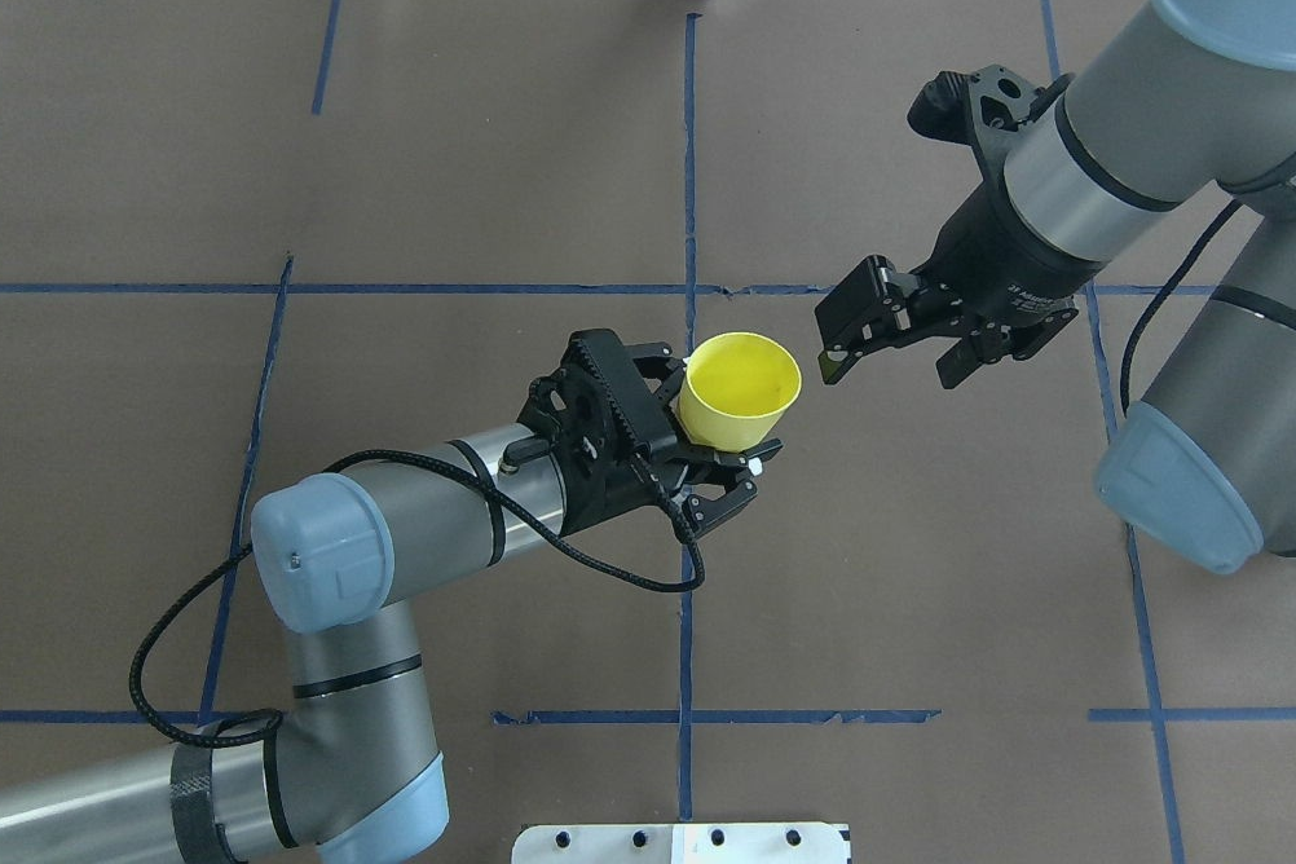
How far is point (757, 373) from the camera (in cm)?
64.6
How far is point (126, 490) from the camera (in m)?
0.82
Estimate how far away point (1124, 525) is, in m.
0.82
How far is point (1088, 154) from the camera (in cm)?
39.8
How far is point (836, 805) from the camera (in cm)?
73.5
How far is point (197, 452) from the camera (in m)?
0.83
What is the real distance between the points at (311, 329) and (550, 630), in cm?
37.9
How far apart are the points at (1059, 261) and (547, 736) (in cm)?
55.6
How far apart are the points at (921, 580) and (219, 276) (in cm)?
73.6
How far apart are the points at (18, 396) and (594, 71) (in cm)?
64.7
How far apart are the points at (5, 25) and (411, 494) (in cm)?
95.9
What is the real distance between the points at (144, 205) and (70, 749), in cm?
52.6
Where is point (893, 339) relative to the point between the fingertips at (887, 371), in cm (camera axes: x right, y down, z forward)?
-1.2, -1.6, -7.5
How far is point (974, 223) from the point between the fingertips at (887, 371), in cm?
15.3
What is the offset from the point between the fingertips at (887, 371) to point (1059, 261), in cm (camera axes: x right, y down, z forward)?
5.3, -4.9, -15.4
